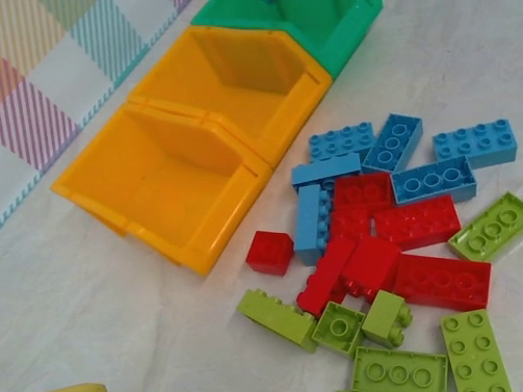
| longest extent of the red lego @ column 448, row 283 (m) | 0.06 |
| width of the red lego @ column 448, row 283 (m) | 0.03 |
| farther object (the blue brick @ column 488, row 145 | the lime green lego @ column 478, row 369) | blue brick |
